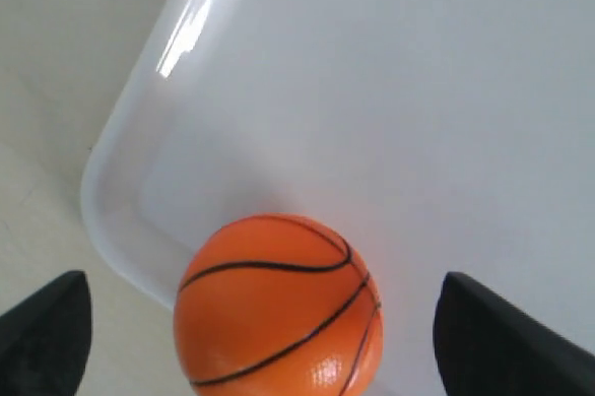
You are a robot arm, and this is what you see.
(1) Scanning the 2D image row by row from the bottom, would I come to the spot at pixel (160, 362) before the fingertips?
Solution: Yes.
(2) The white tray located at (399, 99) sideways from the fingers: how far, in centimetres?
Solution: Right: 4.3 centimetres.
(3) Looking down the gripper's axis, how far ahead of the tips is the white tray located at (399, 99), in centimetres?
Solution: 5.6 centimetres.
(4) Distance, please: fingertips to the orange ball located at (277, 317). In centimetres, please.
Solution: 0.6 centimetres.
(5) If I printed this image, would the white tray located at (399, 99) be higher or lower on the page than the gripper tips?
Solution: Higher.
